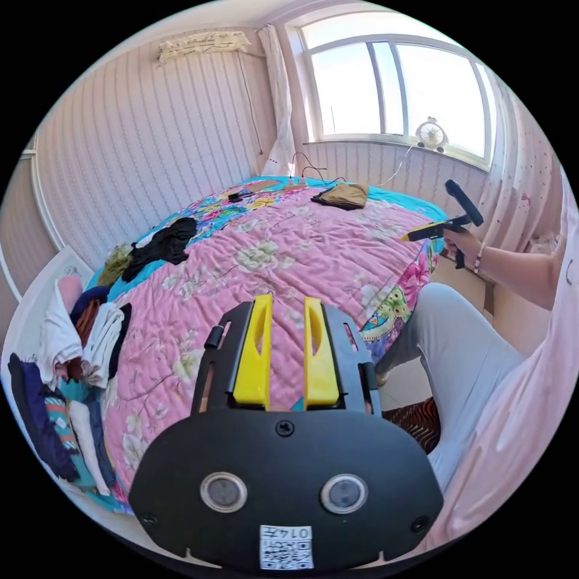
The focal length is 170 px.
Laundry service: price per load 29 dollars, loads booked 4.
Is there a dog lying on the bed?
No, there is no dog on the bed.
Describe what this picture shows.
A wide, round view of a bright bedroom shows a bed with a pink floral cover and clothes lying on it, a black and yellow gripper in front, and a person on the right holding a similar tool.
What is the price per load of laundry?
The price per load is 29 dollars.
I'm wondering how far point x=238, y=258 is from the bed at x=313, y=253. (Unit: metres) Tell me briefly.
Looks like 0.277 m.
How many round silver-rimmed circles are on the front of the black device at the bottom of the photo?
Two circles.
